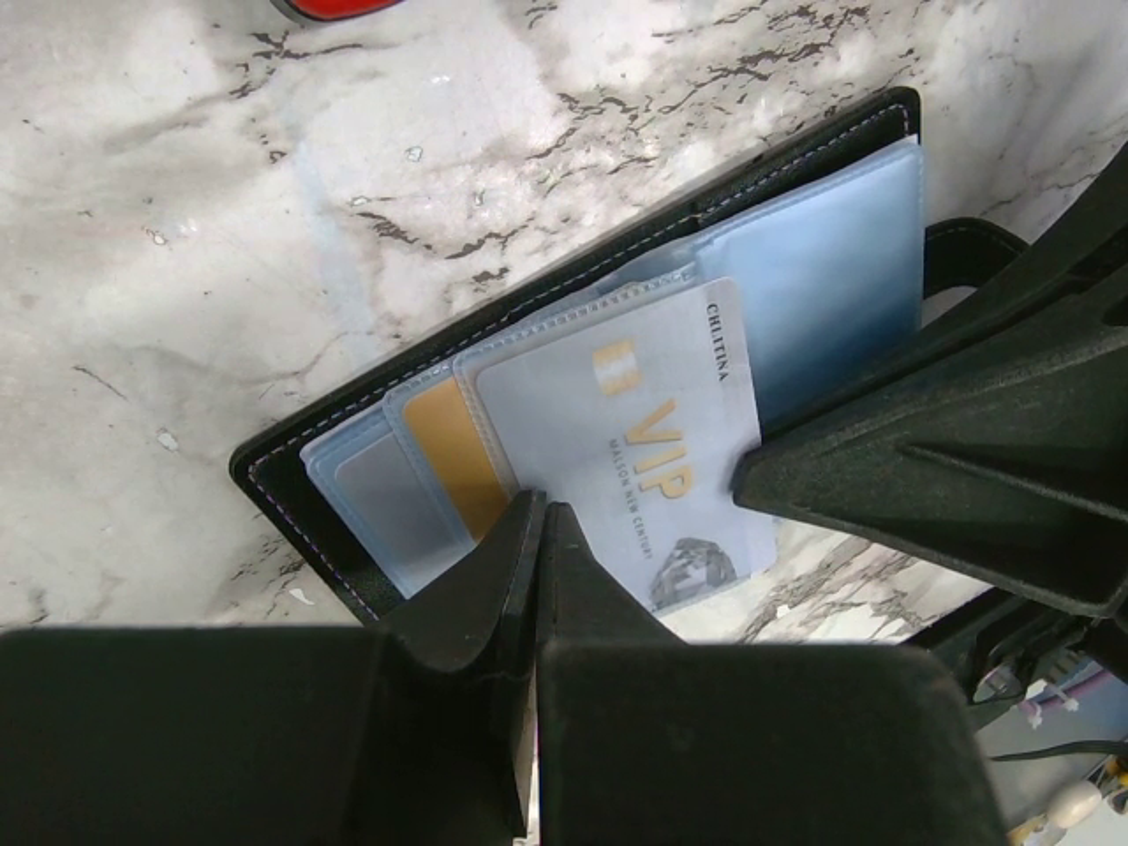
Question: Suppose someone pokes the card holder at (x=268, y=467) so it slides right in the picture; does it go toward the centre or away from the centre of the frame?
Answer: Toward the centre

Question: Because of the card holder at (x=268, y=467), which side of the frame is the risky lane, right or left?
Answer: Left

